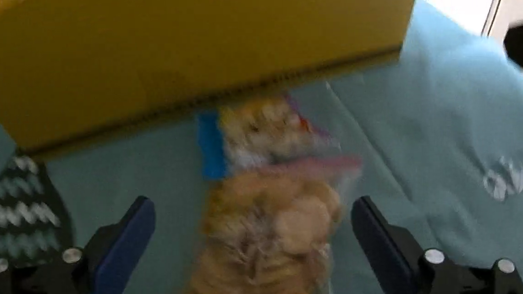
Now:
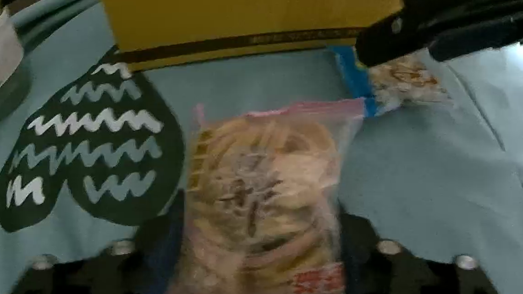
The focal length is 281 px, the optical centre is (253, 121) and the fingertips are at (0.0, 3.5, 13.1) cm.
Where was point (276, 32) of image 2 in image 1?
[145, 111]
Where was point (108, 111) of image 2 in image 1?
[22, 204]
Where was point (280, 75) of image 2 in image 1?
[150, 152]
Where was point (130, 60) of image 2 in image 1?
[33, 154]
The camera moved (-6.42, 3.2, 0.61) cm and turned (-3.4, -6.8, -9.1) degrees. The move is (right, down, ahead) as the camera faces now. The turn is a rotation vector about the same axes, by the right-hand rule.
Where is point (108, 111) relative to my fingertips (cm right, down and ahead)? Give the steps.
Same point in image 1: (22, 204)
Lens distortion: too large to triangulate
Estimated depth ≈ 16.2 cm
Right of the camera ≈ -9.2 cm
Down from the camera ≈ -0.6 cm
Offset = (right, down, depth) - fingertips = (-9.2, -0.6, 16.2) - (0.0, 3.5, 13.1) = (-9.2, -4.1, 3.1) cm
Would the fingertips close on that exact spot? no
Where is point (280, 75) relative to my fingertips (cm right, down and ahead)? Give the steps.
Same point in image 1: (150, 152)
Lens distortion: small
Corrected for the turn = (150, 152) rotated by (3.4, 6.8, 9.1) degrees = (184, 121)
Shift in x = 184 - 280 = -96 px
Pixels from centre = 184 - 253 = -69 px
Depth = (focal length × move right - pixels from centre × move ahead) / shift = (281 × (-6.42) - (-69) × 0.61) / (-96) = (-1804.02 - (-42.09)) / (-96) = -1761.93 / (-96) = 18.4 cm
Right of the camera = (x - centre x) × depth / focal length = (280 - 253) × 18.4 / 281 = 1.8 cm
Down from the camera = (y - centre y) × depth / focal length = (75 - 121) × 18.4 / 281 = -3.0 cm
Offset = (right, down, depth) - fingertips = (1.8, -3.0, 18.4) - (0.0, 3.5, 13.1) = (1.8, -6.5, 5.3) cm
Would the fingertips close on that exact spot? no
